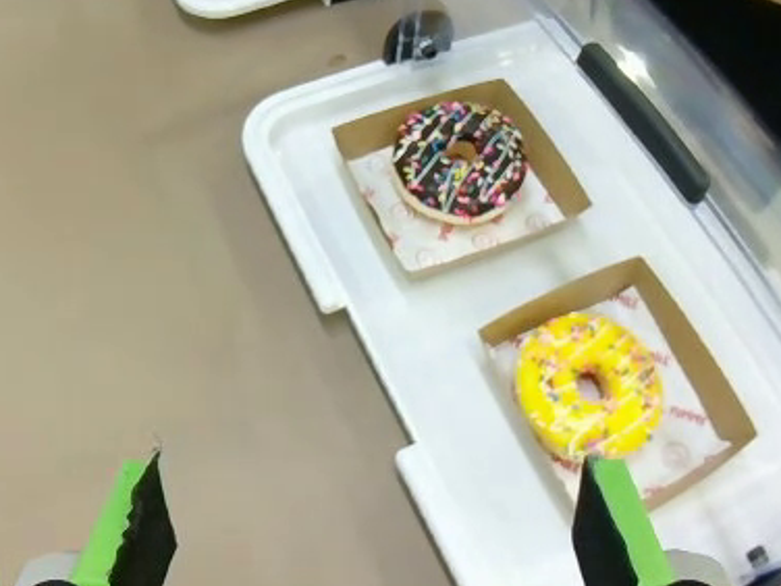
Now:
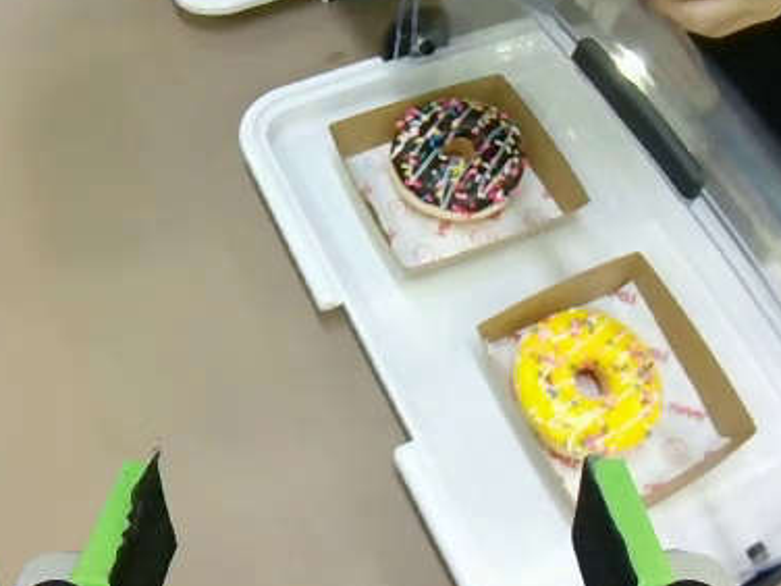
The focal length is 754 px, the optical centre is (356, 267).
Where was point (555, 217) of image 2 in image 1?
[557, 221]
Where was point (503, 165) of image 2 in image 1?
[505, 169]
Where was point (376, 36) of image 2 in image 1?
[379, 39]
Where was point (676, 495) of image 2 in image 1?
[676, 499]
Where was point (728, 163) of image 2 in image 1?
[729, 167]
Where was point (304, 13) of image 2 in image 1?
[306, 16]
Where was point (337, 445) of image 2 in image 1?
[339, 448]
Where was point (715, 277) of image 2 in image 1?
[716, 281]
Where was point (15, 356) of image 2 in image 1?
[17, 358]
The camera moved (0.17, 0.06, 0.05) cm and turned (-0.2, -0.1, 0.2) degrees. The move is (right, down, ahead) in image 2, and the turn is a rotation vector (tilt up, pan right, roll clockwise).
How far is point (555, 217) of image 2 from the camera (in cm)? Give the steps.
Same point in image 1: (557, 221)
Lens distortion: small
Corrected for the turn = (557, 221) rotated by (0.2, 0.1, -0.2) degrees = (558, 218)
Disparity in x = 558 - 555 = 3 px, too small to triangulate
Depth by eye: about 49.0 cm
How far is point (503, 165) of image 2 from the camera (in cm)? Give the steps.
Same point in image 1: (505, 169)
Lens distortion: small
Corrected for the turn = (505, 169) rotated by (0.2, 0.1, -0.2) degrees = (506, 166)
Disparity in x = 506 - 503 = 3 px, too small to triangulate
Depth by eye: about 50.3 cm
